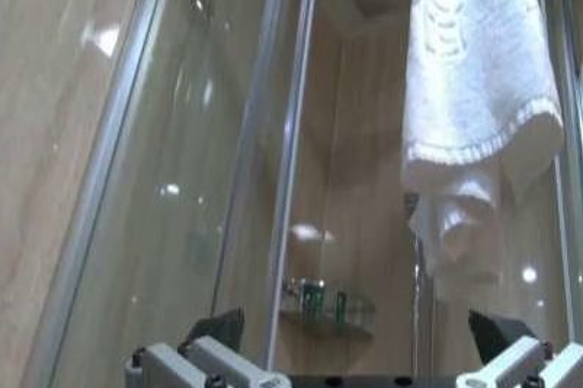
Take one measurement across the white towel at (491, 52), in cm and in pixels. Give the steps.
Actual size ≈ 18.0 cm
Opposite edges: (409, 52), (547, 52)
Size in pixels = 547 - 409 = 138 px
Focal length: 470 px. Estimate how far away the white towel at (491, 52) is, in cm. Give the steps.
Depth = focal length * actual size / size in pixels = 470 * 18.0 / 138 = 61.3 cm
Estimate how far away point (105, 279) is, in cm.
85.4
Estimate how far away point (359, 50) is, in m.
1.927
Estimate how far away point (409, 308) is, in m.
1.396
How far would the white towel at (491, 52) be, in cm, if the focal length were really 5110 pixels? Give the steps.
Depth = focal length * actual size / size in pixels = 5110 * 18.0 / 138 = 666.5 cm
